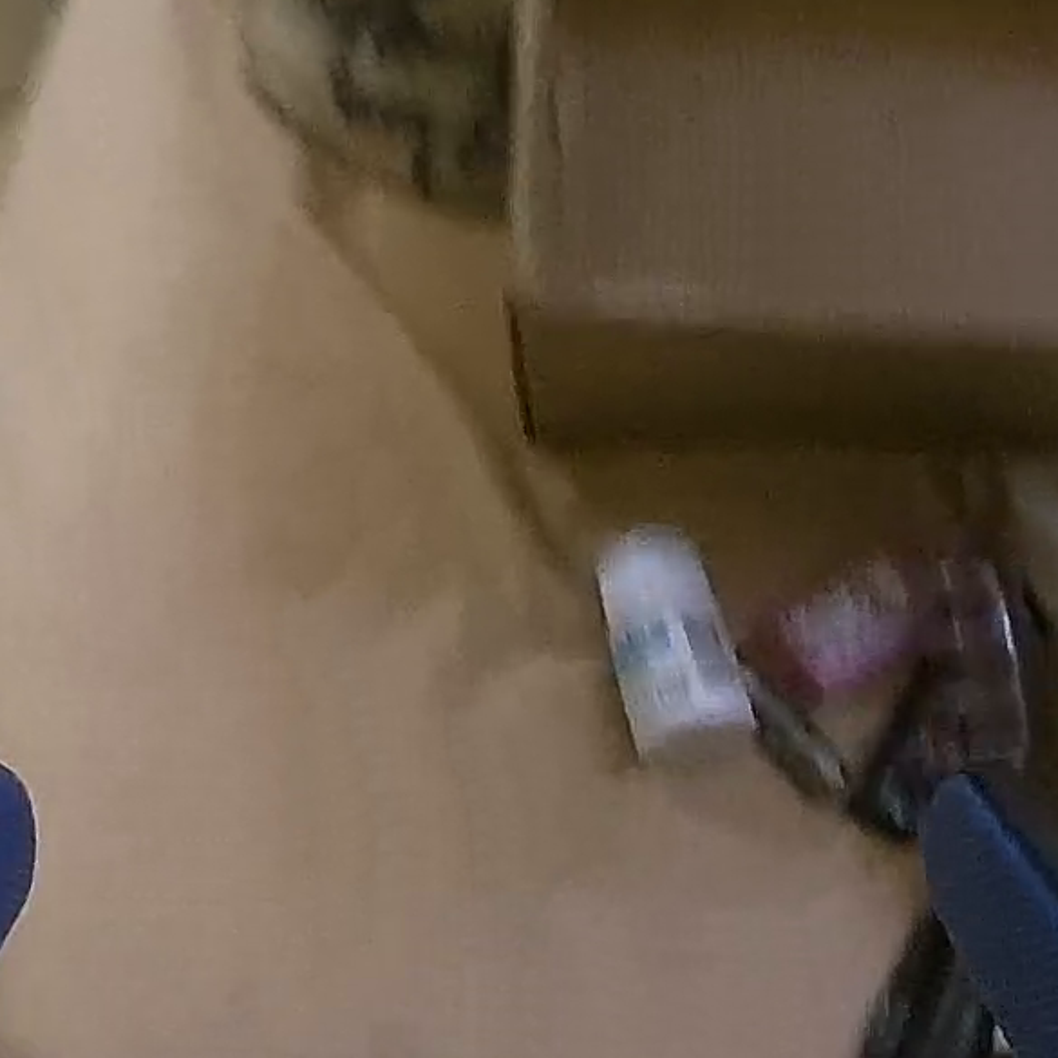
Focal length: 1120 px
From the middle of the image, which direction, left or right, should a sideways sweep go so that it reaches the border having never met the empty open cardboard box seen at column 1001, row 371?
left

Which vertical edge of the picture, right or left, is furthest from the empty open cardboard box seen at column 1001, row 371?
left

